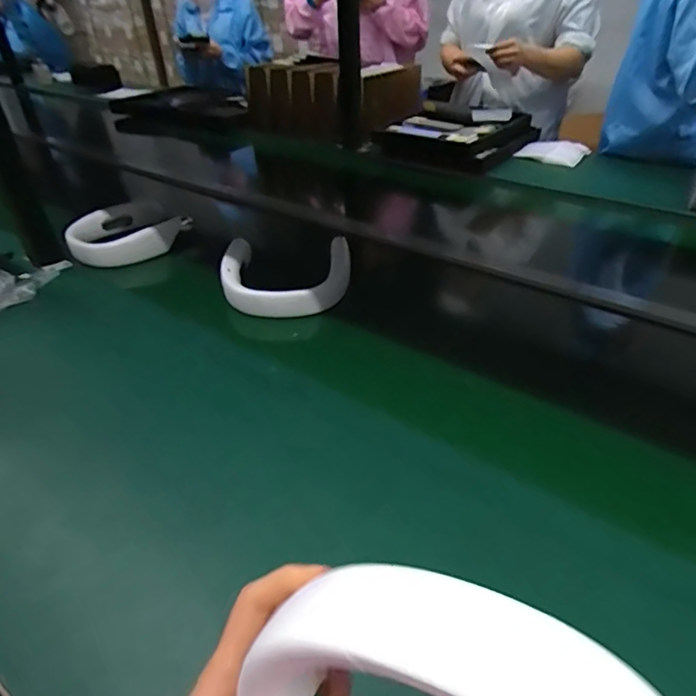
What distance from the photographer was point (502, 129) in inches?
54.39

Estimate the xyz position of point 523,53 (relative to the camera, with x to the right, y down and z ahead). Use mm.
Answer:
(498, -830, 1418)

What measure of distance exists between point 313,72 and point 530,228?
2.942 ft

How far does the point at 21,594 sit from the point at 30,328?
44.5 cm

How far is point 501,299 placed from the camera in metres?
1.96

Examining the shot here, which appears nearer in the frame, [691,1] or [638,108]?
[691,1]

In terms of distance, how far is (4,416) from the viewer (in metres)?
0.62

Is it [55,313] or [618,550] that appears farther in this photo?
[55,313]

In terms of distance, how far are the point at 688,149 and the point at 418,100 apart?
843mm

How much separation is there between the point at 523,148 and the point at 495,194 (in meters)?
0.16

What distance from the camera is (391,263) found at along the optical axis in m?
1.71

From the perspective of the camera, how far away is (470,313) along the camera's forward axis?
2.00m

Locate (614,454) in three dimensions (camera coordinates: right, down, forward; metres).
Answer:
(0.281, 0.113, 0.511)

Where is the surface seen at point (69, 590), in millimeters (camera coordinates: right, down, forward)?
(-237, 208, 431)

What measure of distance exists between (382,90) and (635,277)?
0.92 meters

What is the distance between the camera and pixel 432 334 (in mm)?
2038

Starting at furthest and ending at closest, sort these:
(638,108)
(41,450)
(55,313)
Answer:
(638,108)
(55,313)
(41,450)

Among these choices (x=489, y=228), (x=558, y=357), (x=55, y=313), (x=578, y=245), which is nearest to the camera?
(x=55, y=313)

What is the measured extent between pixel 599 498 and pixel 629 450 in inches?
2.82

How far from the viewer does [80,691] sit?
0.35 metres

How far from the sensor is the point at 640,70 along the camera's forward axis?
1.28m

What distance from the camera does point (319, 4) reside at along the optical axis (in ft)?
6.13

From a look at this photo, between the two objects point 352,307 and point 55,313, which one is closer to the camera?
point 55,313
